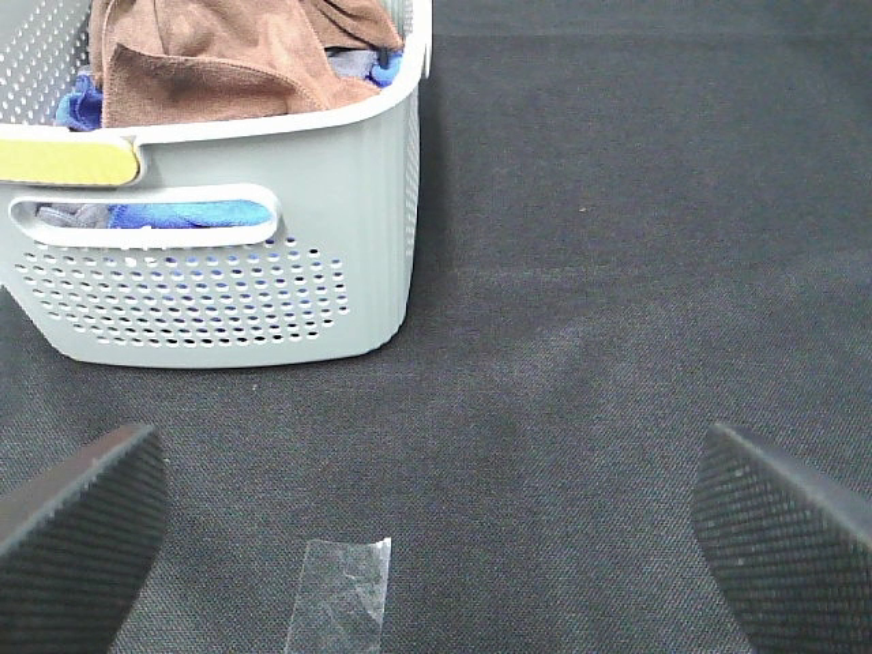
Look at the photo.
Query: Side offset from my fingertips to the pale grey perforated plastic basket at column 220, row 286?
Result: Roughly 11.1 cm to the left for the pale grey perforated plastic basket at column 220, row 286.
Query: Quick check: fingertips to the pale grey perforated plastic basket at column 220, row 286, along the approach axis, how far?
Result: The pale grey perforated plastic basket at column 220, row 286: 23.9 cm.
